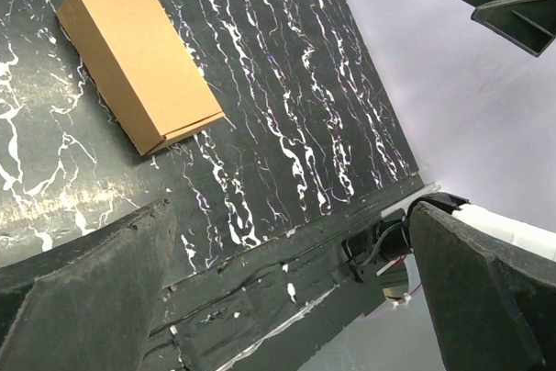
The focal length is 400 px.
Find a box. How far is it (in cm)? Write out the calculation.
Location: (151, 85)
Edge pixels: (95, 82), (177, 34)
Size in the image = √((177 − 95)² + (82 − 34)²) = 95 px
Real size ≈ 10.5 cm
Distance from the camera = focal length × real size / size in the image = 400 × 10.5 / 95 = 44.2 cm
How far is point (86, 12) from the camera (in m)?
0.396
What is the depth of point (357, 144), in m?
0.742
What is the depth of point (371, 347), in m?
0.579
